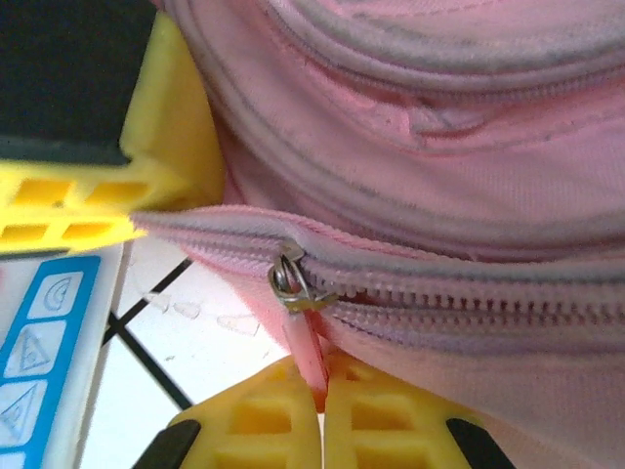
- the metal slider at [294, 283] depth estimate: 0.071m
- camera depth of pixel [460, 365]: 0.077m
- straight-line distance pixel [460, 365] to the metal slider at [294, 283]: 0.038m
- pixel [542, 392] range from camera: 0.080m
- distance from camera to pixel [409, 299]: 0.072m
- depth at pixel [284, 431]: 0.072m
